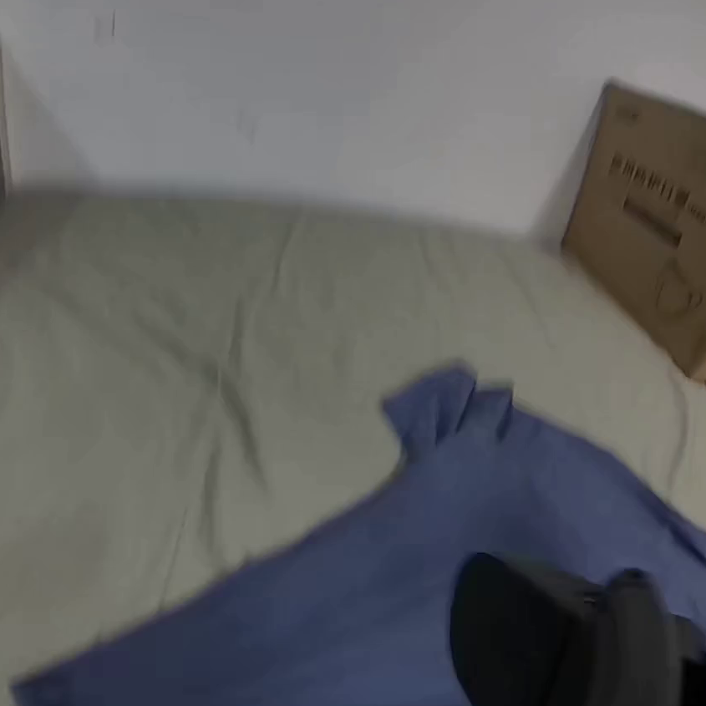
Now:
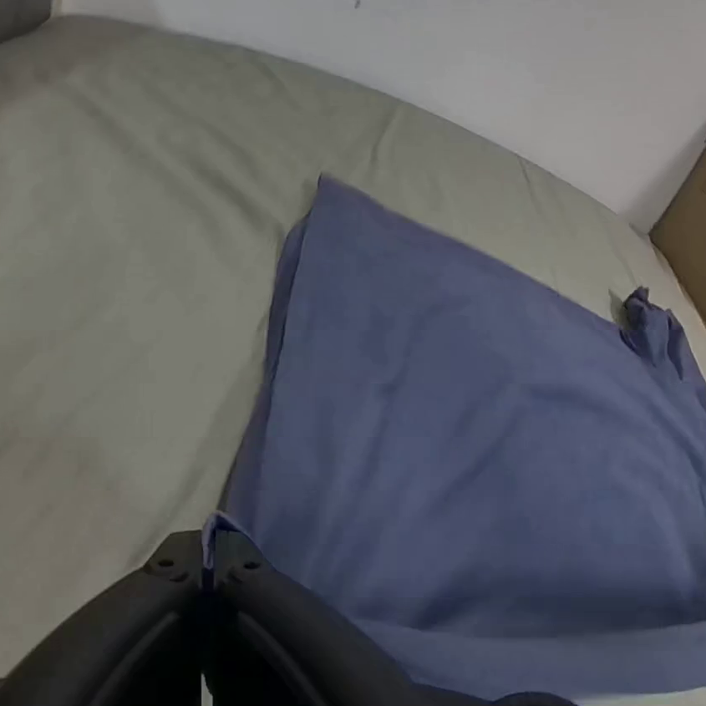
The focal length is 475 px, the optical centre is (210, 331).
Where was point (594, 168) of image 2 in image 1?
[491, 209]
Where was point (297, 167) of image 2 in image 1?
[217, 302]
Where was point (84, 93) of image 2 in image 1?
[48, 274]
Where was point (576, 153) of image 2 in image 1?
[471, 202]
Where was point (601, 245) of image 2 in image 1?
[495, 284]
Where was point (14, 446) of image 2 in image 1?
[57, 532]
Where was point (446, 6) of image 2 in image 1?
[327, 113]
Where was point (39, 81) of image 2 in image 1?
[12, 268]
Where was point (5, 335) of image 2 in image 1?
[37, 471]
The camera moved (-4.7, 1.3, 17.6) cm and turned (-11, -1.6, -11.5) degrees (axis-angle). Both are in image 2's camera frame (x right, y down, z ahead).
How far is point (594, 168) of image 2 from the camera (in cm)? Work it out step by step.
Same point in image 1: (491, 209)
Lens distortion: too large to triangulate
Depth by eye ≈ 80.9 cm
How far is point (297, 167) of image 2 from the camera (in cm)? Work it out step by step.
Same point in image 1: (217, 302)
Lens distortion: too large to triangulate
Depth by eye ≈ 46.9 cm
